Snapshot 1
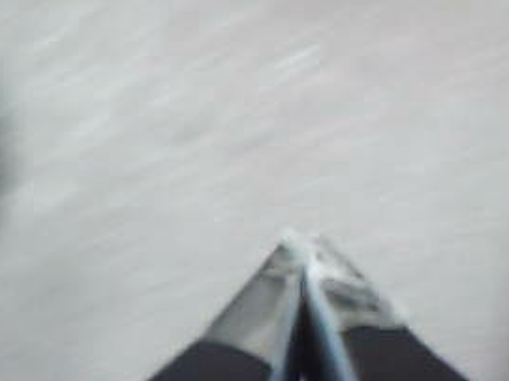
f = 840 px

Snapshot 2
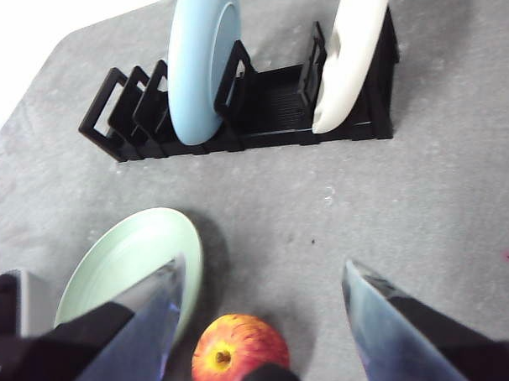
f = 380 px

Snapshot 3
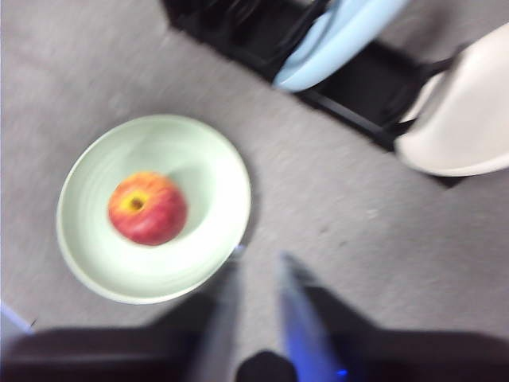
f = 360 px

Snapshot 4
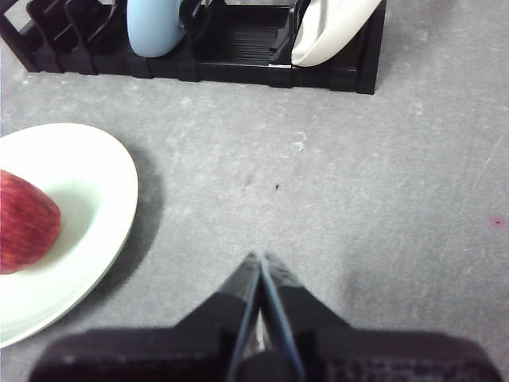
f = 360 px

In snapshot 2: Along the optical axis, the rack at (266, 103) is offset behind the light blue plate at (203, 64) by 0.126 m.
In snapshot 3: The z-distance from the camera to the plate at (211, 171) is 0.407 m.
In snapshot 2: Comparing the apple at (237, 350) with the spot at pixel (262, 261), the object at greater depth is the spot at pixel (262, 261).
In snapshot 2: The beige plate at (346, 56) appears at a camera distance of 0.280 m.
